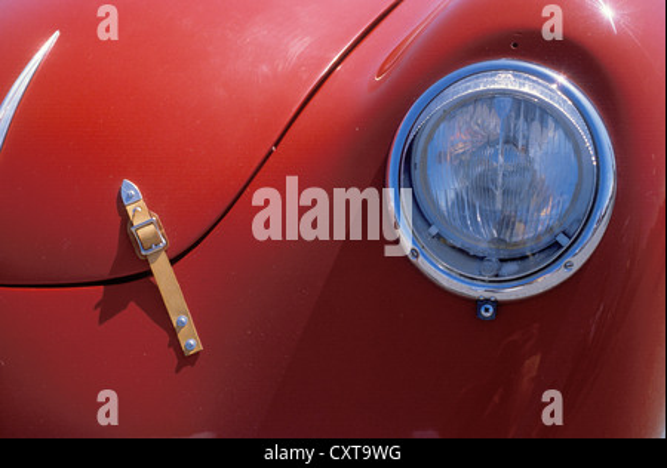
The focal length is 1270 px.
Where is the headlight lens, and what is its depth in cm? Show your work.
Location: (501, 176)
Endpoints: (478, 295), (525, 64)
Span in pixels = sqrt((525 - 478)**2 + (295 - 64)**2) = 236 px
Actual span ~ 21.5 cm
Depth = focal length * actual span / span in pixels = 1270 * 21.5 / 236 = 115.7 cm
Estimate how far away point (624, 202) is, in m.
1.166
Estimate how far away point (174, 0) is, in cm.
131.5
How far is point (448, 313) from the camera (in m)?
1.198
